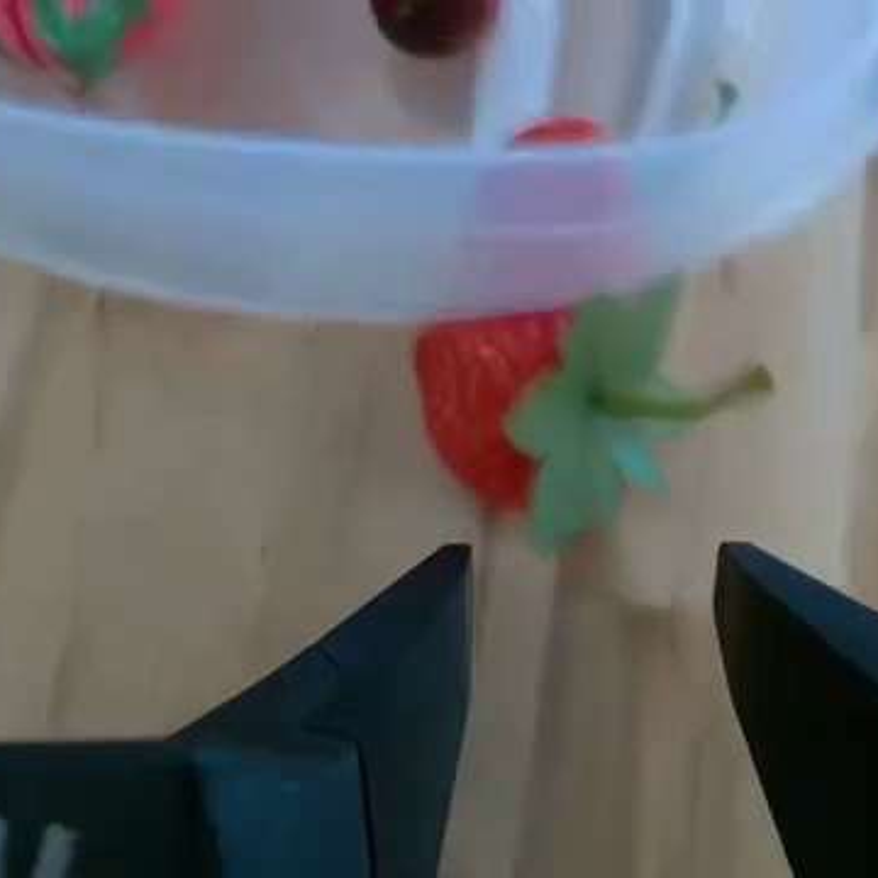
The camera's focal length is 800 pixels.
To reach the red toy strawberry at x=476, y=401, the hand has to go left.
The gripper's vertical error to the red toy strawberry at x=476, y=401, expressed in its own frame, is 0.9 inches up.
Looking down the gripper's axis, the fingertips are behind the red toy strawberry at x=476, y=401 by 0.3 inches.
